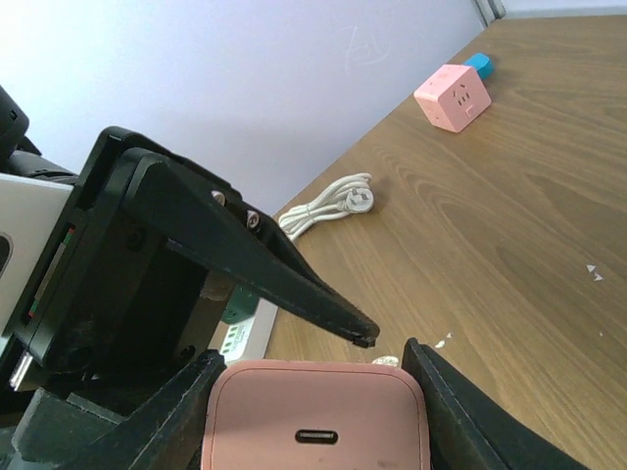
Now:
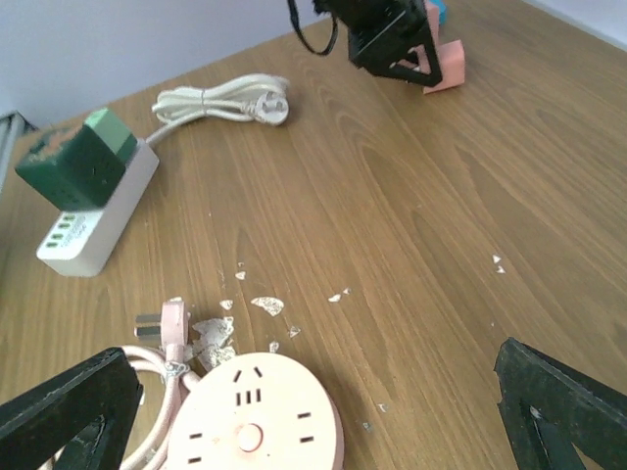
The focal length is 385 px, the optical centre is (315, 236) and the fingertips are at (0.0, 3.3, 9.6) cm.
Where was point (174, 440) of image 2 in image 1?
out of view
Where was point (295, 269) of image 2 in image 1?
[403, 327]
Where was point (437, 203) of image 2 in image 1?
[518, 232]
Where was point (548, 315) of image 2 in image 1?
out of view
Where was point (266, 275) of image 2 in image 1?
[381, 338]
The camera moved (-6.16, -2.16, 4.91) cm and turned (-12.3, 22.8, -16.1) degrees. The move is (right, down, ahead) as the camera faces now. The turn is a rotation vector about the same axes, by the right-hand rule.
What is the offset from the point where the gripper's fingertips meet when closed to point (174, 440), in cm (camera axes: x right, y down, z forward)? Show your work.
Match in image 1: out of view, so can't triangulate
Estimated depth ≈ 22.6 cm
Right of the camera = (x - centre x) × depth / focal length = (174 - 315) × 22.6 / 385 = -8.3 cm
Down from the camera = (y - centre y) × depth / focal length = (440 - 236) × 22.6 / 385 = 12.0 cm
Offset = (right, down, depth) - fingertips = (-8.3, 12.0, 22.6) - (0.0, 3.3, 9.6) = (-8.3, 8.7, 13.0) cm
Between the fingers? no
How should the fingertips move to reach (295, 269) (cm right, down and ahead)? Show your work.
Match in image 1: (403, 327)
Lens distortion: small
Without the rotation = (403, 327) rotated by (12.3, -22.8, 16.1) degrees = (232, 241)
Disparity in x = 232 - 295 = -63 px
Pixels from centre = 232 - 315 = -83 px
Depth = (focal length × move right - pixels from centre × move ahead) / disparity = (385 × (-6.16) - (-83) × 4.91) / (-63) = (-2371.6 - (-407.53)) / (-63) = -1964.07 / (-63) = 31.2 cm
Right of the camera = (x - centre x) × depth / focal length = (295 - 315) × 31.2 / 385 = -1.6 cm
Down from the camera = (y - centre y) × depth / focal length = (269 - 236) × 31.2 / 385 = 2.7 cm
Offset = (right, down, depth) - fingertips = (-1.6, 2.7, 31.2) - (0.0, 3.3, 9.6) = (-1.6, -0.6, 21.6) cm
Between the fingers? no
